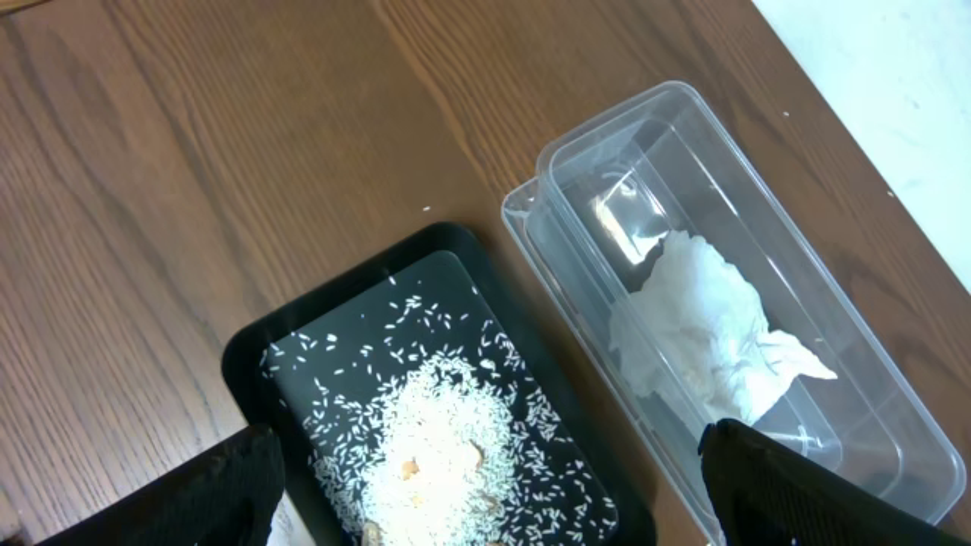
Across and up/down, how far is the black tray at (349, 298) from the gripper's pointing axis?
left by 0.104 metres, then down by 0.107 metres
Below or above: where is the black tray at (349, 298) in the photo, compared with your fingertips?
above
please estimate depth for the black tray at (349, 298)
0.370 metres
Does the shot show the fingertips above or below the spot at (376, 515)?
above
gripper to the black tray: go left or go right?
left
